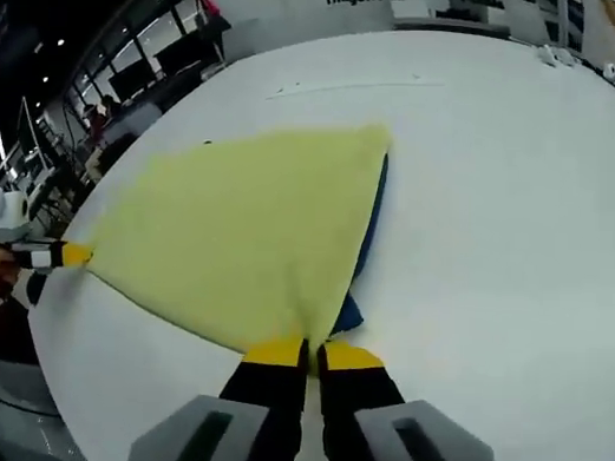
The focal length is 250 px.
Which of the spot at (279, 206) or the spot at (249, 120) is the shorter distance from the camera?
The spot at (279, 206).
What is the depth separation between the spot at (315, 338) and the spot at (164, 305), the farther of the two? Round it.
2 in.
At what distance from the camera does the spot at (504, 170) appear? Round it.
6 in.
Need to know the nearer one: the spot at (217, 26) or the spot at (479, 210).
The spot at (479, 210).
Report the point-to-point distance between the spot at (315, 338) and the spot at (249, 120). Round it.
13 in.
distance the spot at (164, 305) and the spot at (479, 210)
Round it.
10 in.
